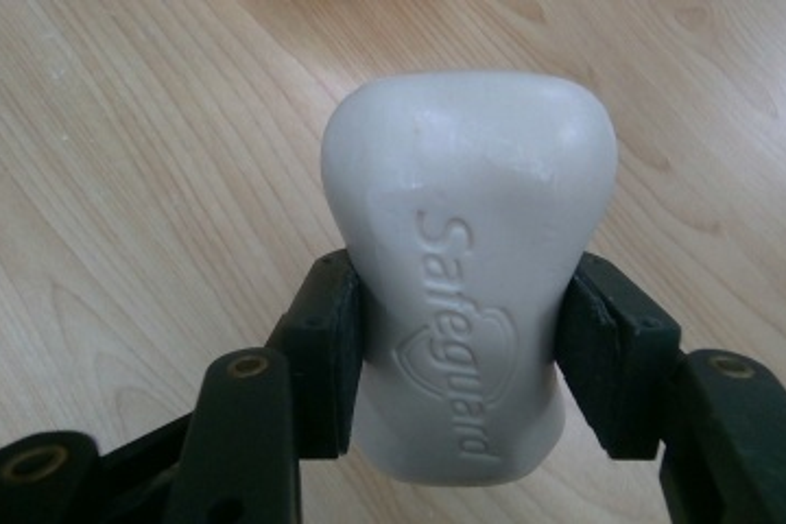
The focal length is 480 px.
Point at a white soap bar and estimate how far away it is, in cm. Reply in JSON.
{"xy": [470, 153], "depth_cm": 7.2}
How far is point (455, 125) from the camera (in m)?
0.073
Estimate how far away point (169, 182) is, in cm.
18.3
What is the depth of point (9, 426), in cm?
16.6
